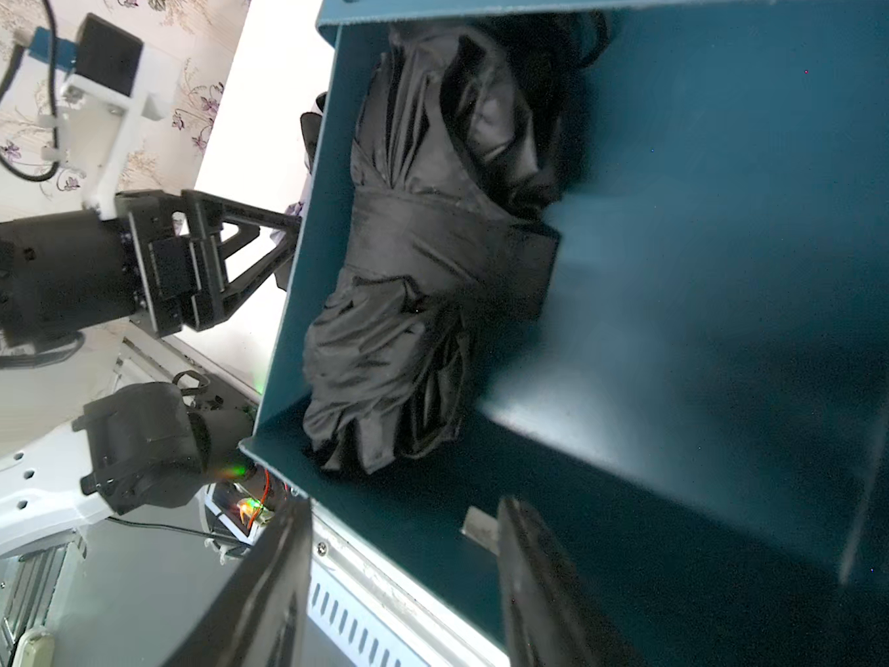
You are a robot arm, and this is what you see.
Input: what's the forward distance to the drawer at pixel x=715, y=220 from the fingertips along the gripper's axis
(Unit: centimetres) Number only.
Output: 6.5
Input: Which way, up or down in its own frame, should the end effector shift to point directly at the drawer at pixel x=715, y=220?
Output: up
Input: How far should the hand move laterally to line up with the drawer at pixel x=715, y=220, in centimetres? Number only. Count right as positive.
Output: +9.7
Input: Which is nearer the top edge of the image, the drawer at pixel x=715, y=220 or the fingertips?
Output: the drawer at pixel x=715, y=220
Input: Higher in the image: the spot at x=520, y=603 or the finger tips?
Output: the finger tips
